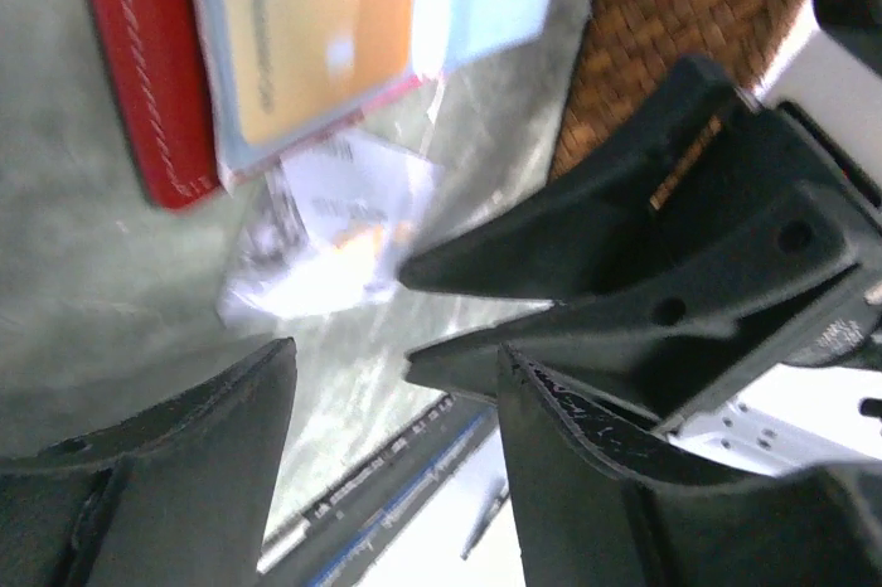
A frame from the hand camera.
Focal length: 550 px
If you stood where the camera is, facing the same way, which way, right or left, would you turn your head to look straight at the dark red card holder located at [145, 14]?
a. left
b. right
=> a
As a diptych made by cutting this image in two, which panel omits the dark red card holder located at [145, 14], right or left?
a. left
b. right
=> b
